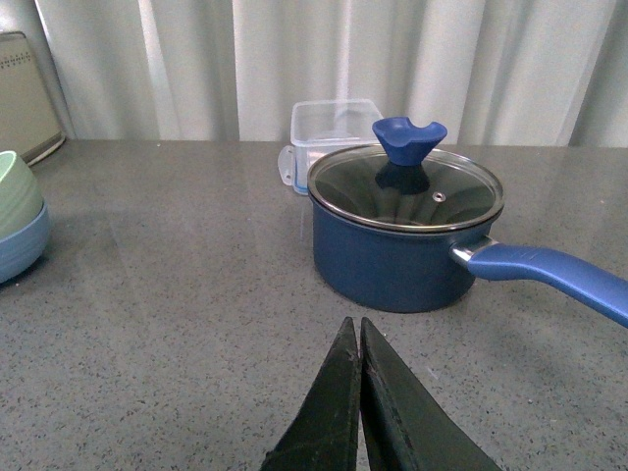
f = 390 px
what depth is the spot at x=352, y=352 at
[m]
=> 0.084 metres
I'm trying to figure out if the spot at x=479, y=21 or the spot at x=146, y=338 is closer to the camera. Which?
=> the spot at x=146, y=338
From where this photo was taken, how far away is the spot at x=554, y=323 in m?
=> 0.316 metres
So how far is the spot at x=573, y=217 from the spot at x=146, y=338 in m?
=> 0.490 metres
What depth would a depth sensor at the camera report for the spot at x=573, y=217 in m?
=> 0.473 metres
